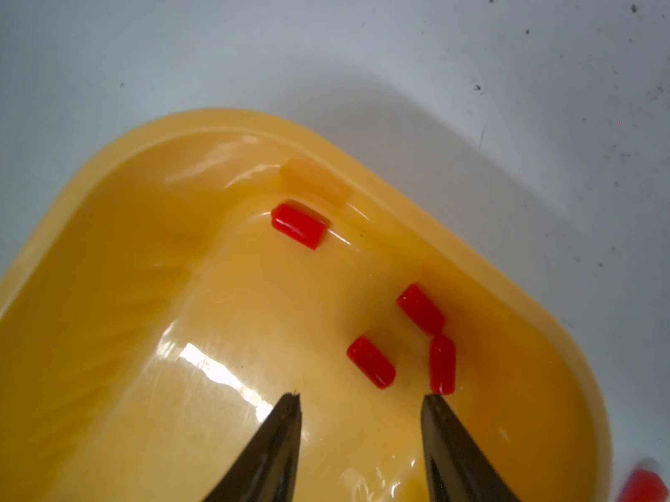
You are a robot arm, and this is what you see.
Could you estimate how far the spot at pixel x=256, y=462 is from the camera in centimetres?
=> It's roughly 6.8 cm from the lens.
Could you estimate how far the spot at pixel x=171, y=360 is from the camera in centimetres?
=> It's roughly 13.9 cm from the lens.
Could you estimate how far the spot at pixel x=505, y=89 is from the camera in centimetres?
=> It's roughly 13.3 cm from the lens.
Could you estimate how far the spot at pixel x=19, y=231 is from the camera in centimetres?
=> It's roughly 14.1 cm from the lens.
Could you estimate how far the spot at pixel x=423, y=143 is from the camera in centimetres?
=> It's roughly 13.5 cm from the lens.
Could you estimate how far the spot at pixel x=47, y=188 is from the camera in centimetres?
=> It's roughly 14.0 cm from the lens.
